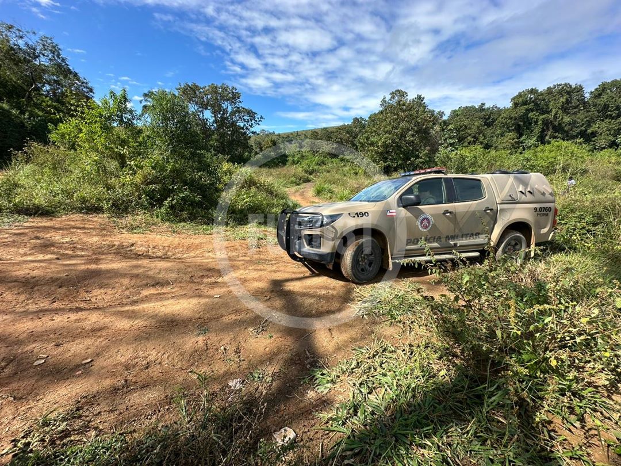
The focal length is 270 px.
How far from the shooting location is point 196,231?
728 cm

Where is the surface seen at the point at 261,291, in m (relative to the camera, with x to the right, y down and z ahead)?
(-0.70, 0.83, 3.82)

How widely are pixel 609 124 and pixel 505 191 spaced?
50.0 meters

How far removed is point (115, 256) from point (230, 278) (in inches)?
89.4

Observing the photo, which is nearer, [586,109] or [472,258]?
[472,258]

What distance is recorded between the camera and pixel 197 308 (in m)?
3.22

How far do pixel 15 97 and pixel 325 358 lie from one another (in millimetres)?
30495

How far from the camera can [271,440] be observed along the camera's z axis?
1.69m

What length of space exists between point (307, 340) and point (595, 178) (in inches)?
567

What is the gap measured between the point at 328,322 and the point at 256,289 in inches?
50.7

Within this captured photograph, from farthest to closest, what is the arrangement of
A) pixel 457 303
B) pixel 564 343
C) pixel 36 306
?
pixel 36 306 > pixel 457 303 > pixel 564 343

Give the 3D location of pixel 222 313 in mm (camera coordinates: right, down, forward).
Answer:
(-1030, 942, 3148)

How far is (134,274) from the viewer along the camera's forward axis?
4.11 meters

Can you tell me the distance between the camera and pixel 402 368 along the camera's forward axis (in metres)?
2.21

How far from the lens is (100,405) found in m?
1.83

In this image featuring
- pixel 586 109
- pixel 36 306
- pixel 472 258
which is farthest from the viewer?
pixel 586 109

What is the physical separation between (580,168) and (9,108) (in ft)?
107

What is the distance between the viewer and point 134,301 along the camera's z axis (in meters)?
3.43

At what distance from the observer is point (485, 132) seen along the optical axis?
40688 millimetres

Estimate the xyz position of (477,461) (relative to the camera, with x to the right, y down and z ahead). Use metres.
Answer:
(0.93, 1.26, 1.50)

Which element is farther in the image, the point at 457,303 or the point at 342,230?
the point at 342,230

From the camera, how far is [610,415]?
5.41 feet

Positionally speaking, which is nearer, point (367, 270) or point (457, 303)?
point (457, 303)
